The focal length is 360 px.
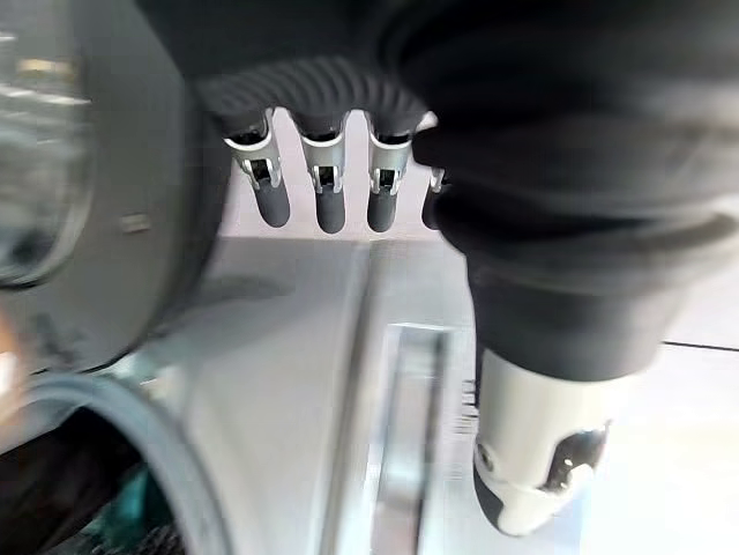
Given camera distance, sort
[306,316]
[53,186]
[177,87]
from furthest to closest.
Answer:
[306,316] → [53,186] → [177,87]

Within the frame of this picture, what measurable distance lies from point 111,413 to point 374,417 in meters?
0.219

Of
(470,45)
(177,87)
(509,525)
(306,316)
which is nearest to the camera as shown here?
(470,45)

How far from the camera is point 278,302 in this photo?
25.1cm

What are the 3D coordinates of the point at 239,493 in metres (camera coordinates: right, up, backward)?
(-0.094, -0.132, -0.245)

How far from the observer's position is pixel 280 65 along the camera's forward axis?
0.065 metres

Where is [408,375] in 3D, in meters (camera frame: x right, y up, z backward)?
(0.019, -0.048, -0.224)

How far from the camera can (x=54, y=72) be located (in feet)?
0.480

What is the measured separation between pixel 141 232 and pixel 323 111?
136mm

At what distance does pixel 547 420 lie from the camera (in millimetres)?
70

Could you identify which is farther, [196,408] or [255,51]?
[196,408]

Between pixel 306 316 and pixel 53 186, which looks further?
pixel 306 316

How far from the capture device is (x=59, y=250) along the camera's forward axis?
19.7 cm

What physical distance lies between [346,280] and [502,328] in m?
0.180

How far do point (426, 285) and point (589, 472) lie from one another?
0.157 meters

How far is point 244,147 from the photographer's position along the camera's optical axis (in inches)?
5.25

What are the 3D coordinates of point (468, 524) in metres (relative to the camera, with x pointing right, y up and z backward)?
(0.052, -0.130, -0.208)

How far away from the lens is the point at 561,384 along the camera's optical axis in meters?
0.064

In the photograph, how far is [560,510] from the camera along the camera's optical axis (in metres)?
0.199

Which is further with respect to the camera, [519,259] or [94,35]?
[94,35]

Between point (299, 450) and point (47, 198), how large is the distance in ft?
0.645

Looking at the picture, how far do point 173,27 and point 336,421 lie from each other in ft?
0.691

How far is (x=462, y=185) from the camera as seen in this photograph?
2.43 inches
